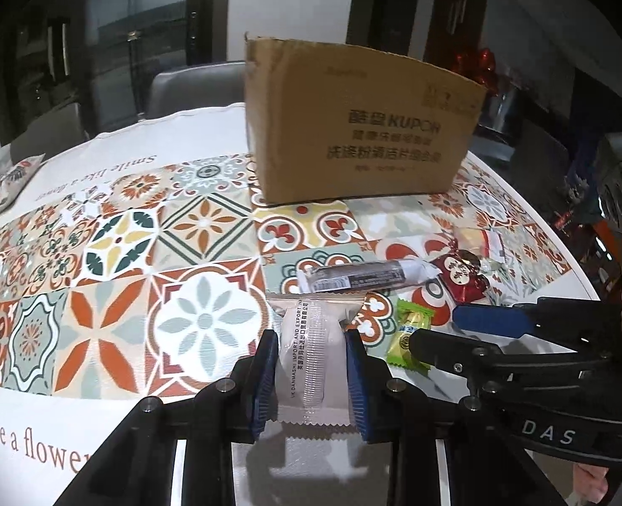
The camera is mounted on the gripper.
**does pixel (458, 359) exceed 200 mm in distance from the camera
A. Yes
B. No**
B

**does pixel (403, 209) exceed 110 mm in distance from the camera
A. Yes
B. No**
A

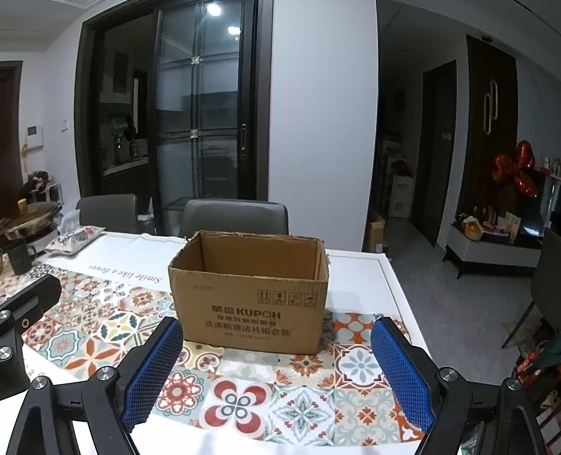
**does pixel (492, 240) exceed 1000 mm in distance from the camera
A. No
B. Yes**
B

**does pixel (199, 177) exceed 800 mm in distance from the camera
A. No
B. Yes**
B

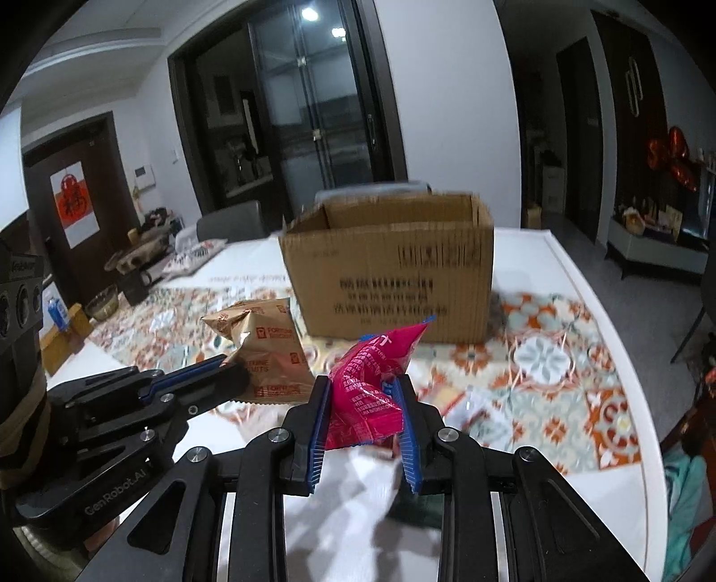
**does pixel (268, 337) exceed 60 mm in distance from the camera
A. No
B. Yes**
B

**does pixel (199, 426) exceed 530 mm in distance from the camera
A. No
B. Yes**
A

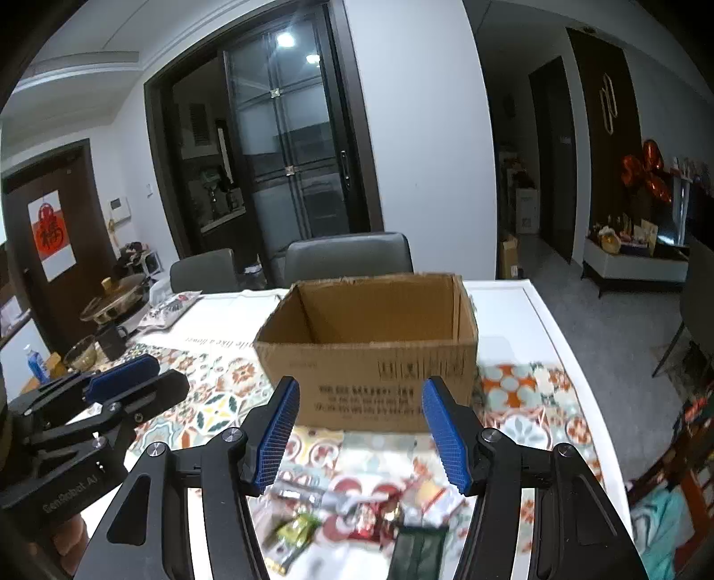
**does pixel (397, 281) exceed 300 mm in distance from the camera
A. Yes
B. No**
A

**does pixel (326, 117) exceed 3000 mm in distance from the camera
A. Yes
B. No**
B

